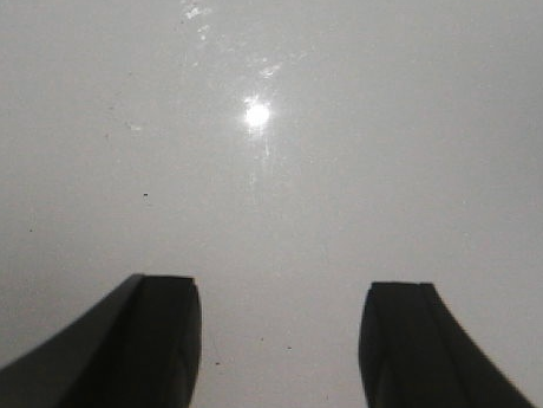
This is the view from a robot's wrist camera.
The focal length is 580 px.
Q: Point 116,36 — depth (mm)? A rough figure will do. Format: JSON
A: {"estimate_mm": 411}
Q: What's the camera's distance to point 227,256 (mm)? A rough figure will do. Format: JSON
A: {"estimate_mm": 344}
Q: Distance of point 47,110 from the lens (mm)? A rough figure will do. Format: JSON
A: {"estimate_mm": 394}
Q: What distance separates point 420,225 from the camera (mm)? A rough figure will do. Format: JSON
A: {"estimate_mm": 339}
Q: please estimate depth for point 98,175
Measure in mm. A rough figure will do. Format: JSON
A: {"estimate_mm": 372}
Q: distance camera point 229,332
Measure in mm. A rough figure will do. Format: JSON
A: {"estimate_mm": 327}
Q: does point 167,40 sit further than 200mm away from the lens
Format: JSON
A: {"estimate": true}
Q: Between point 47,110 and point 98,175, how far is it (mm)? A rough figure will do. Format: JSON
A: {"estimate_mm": 64}
